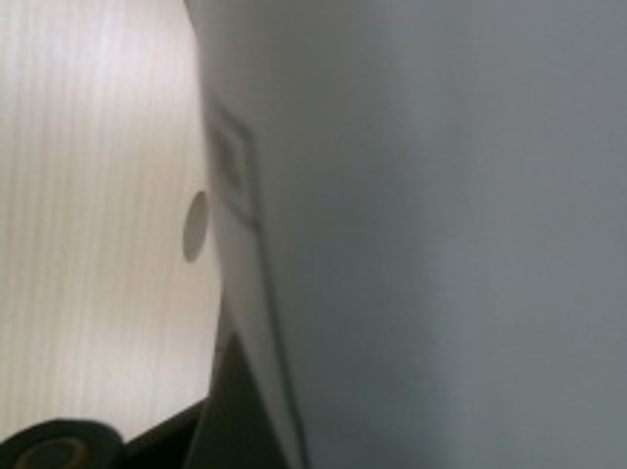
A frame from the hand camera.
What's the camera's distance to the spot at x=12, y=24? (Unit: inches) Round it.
Looks like 8 in.
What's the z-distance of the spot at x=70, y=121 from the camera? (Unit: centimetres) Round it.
Maybe 25 cm.
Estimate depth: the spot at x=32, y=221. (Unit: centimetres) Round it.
24 cm, roughly.
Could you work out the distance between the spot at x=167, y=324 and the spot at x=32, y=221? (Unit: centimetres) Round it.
About 19 cm, straight-line.
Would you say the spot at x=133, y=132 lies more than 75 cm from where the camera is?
No.
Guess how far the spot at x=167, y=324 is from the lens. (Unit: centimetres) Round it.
Close to 42 cm.
